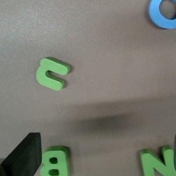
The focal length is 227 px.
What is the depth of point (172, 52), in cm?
19.7
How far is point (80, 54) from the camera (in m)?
0.20
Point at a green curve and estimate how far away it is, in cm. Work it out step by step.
Position in the image: (42, 75)
Edge pixels: (47, 87), (57, 59)
Span in pixels = √((57 - 47)² + (87 - 59)²) = 30 px
Physical span ≈ 2.6 cm
Depth = focal length × physical span / span in pixels = 227 × 2.6 / 30 = 19.7 cm
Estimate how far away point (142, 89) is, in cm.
20.1
